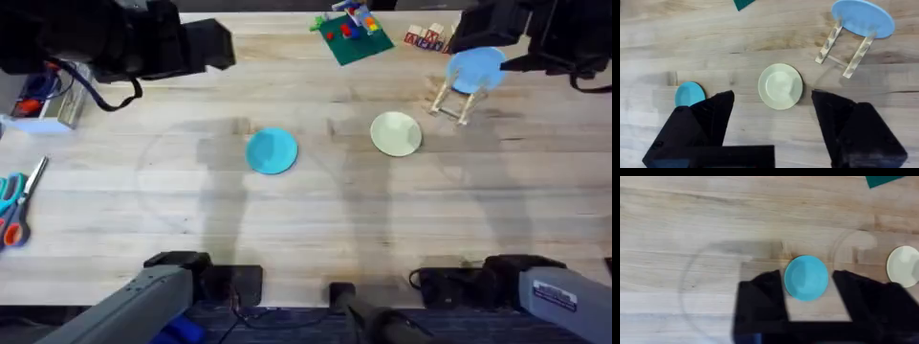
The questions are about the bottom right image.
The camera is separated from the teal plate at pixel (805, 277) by 432 millimeters.
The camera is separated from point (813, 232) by 437 millimeters.
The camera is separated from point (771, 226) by 421 millimeters.
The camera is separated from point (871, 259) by 461 millimeters.
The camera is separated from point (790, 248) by 429 millimeters.
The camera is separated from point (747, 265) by 414 millimeters.
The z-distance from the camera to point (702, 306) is 399 millimeters.
